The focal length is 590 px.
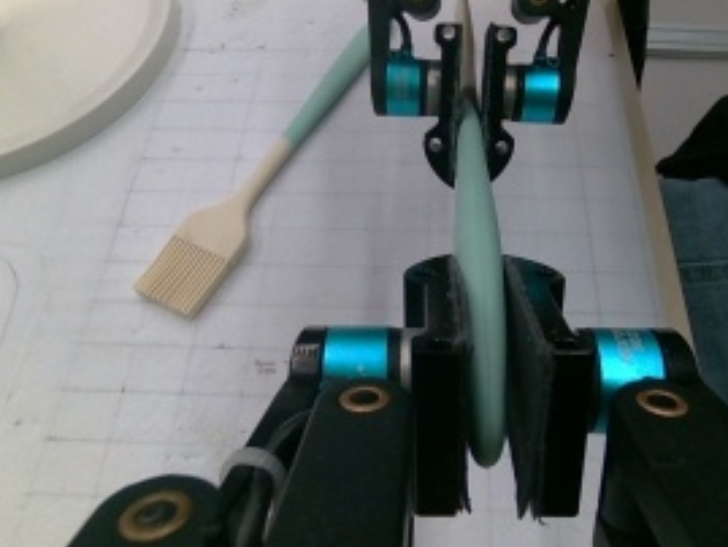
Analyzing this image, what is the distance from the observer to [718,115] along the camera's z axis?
1.172ft

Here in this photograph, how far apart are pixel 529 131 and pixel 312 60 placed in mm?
124

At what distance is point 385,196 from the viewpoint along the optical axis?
10.78 inches

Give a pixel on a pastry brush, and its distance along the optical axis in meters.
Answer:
(242, 199), 0.274 meters

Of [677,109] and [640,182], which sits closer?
[640,182]

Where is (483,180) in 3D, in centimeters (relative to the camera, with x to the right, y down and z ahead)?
(2.3, -1.8, 11.3)

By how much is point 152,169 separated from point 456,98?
7.53 inches

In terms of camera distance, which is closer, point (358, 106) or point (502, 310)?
point (502, 310)

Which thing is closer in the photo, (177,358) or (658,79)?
(177,358)

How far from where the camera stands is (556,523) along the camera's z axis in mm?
198

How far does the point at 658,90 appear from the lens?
1049mm

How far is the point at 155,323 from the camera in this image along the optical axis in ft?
0.830

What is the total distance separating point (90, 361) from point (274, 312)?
0.075 meters

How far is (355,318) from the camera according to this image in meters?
0.245

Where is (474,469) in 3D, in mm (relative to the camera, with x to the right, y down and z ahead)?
(41, 71, 210)

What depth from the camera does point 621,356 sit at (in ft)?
0.251

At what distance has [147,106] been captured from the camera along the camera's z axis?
1.038ft

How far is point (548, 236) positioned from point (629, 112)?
0.294ft
